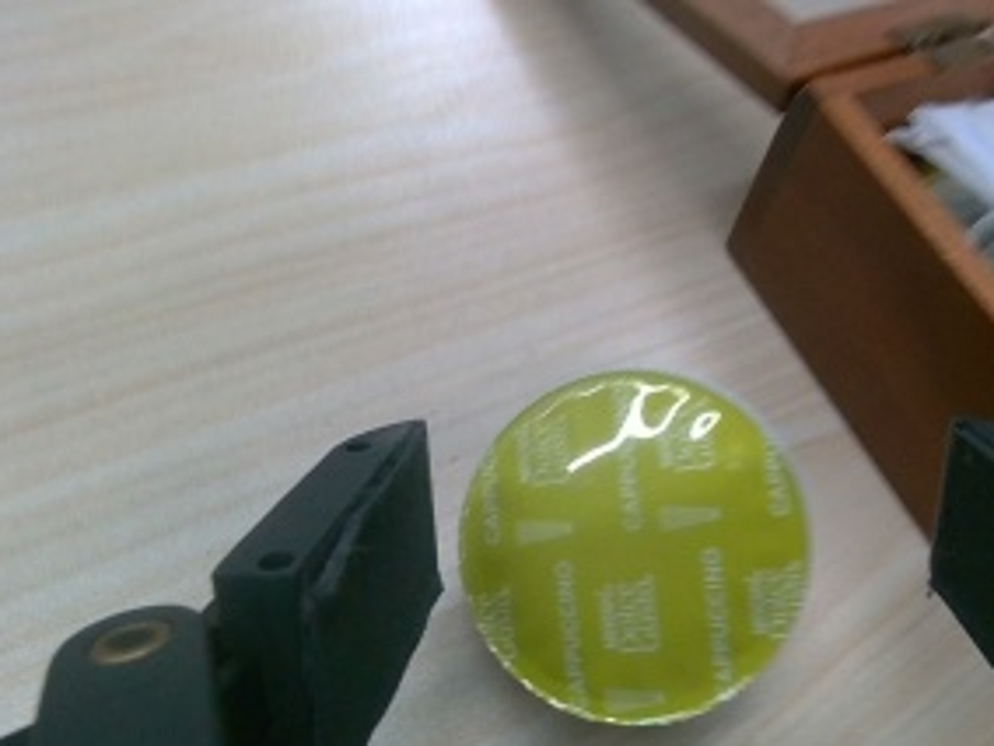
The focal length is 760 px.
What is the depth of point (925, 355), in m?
0.14
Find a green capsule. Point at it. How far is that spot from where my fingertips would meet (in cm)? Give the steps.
Where the fingertips would meet: at (677, 471), depth ≈ 11.4 cm
Green capsule: at (635, 541), depth ≈ 10.8 cm
Ahead = object depth − fingertip depth = 10.8 − 11.4 = -0.6 cm
Right of the fingertips ≈ -0.6 cm
Down from the fingertips ≈ 1.0 cm
Total distance = √(ahead² + right² + down²) = √((-0.6)² + (-0.6)² + 1.0²) = 1.3 cm
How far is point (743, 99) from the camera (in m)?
0.21
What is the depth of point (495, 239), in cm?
17.7
